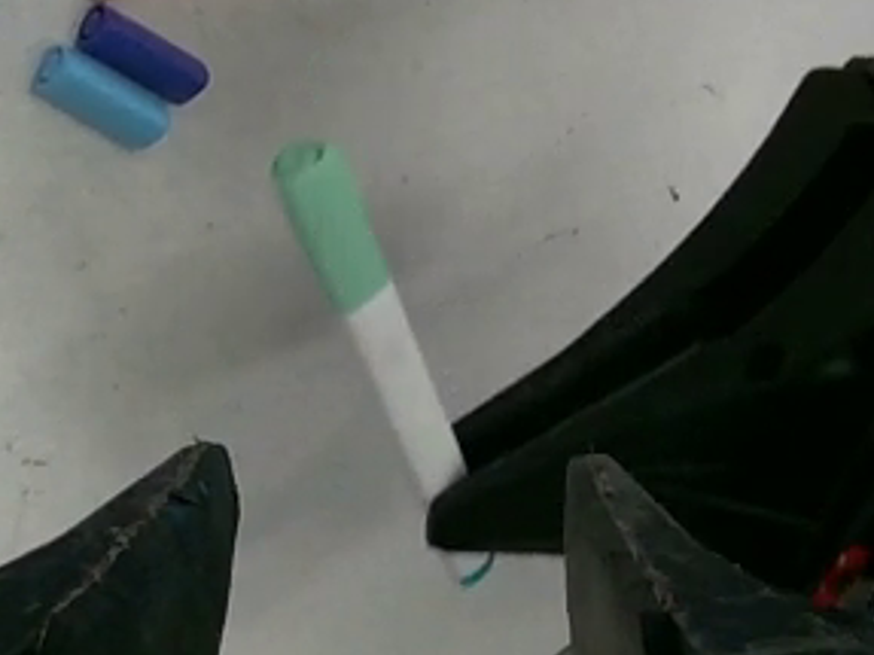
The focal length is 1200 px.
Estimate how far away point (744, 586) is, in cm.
10.0
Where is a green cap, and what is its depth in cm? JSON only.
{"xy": [315, 178], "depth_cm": 19.2}
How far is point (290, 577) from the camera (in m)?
0.350
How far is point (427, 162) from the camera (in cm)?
36.6
